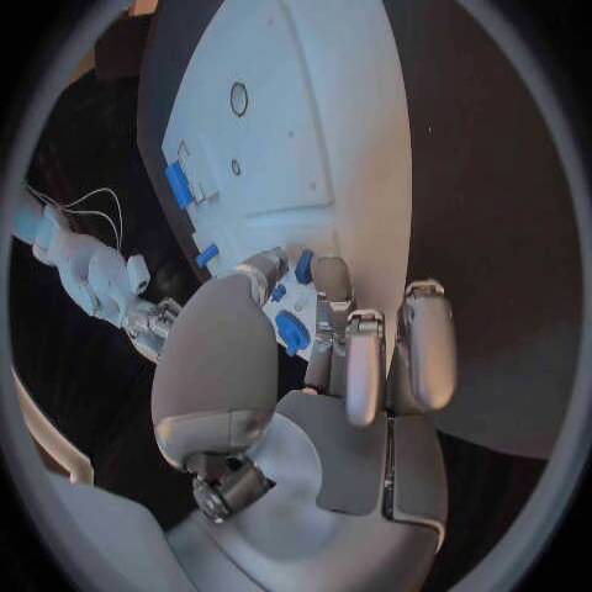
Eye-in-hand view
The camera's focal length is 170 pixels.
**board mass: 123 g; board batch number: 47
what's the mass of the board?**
123 g

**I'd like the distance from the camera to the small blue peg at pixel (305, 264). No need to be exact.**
approx. 12 centimetres

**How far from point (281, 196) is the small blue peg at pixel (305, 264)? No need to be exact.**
approx. 5 centimetres

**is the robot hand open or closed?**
it looks partly open

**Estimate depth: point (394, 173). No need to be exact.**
approx. 7 centimetres

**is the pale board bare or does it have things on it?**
it has several blue parts on it.

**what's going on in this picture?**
a grey robot hand is reaching over a pale board with several blue parts on it, with another robot arm off to the left.

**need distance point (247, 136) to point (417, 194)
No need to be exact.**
approx. 12 centimetres

